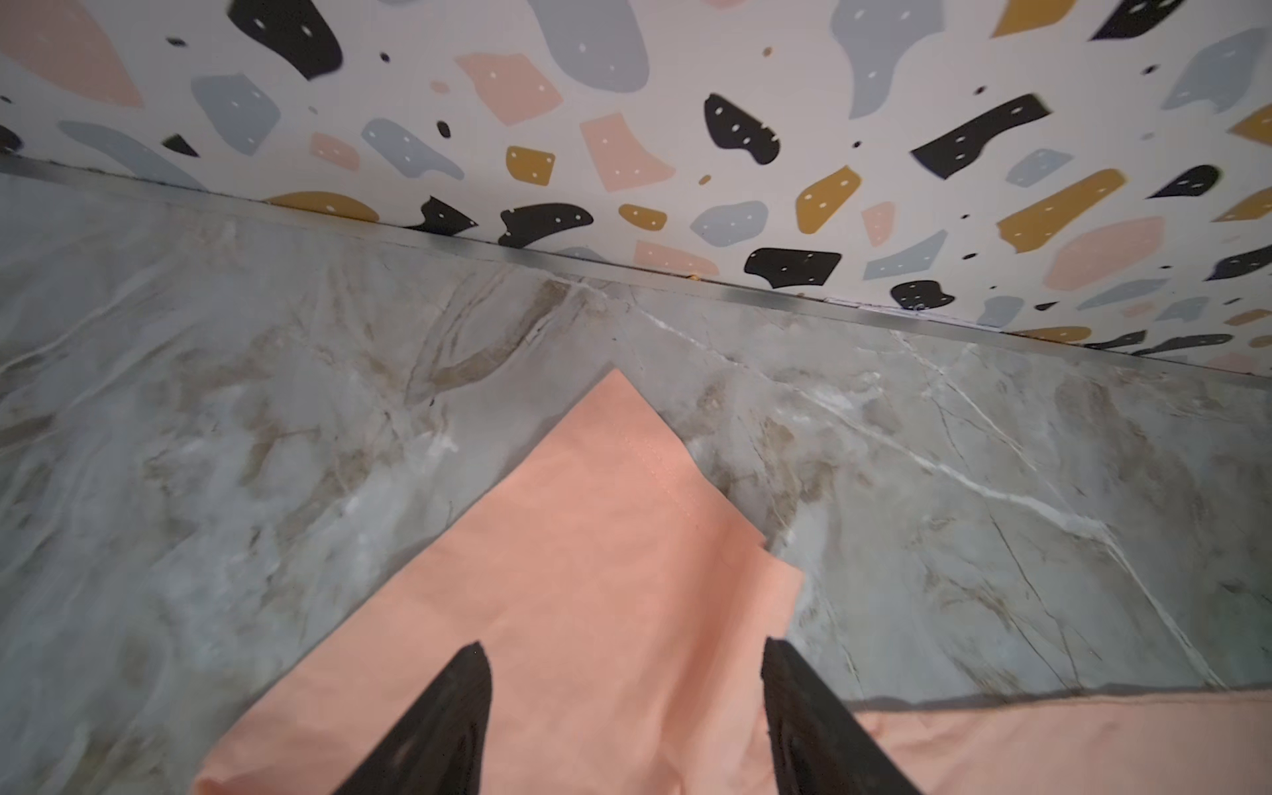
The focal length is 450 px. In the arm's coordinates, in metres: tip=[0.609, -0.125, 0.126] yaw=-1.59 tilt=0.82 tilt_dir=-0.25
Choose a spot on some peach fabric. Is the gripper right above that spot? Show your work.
Peach fabric: pixel (616, 586)
Where the gripper would land: (564, 626)
Error right in the picture: about 0.023 m
Error up in the picture: about 0.015 m
Picture right, in the arm's axes = (cos(yaw), sin(yaw)) = (cos(-1.59), sin(-1.59)) = (-0.019, -1.000)
Picture up, in the arm's axes = (-sin(yaw), cos(yaw)) = (1.000, -0.019)
Move = error right * picture right + error up * picture up = 0.023 * (-0.019, -1.000) + 0.015 * (1.000, -0.019) = (0.015, -0.023) m
Goal = tip + move = (0.609, -0.125) + (0.015, -0.023) = (0.624, -0.148) m
Distance to move = sqrt(0.015^2 + (-0.023)^2) = 0.027 m
Lined up (within 0.02 m)? 0.027 >= 0.02, so no
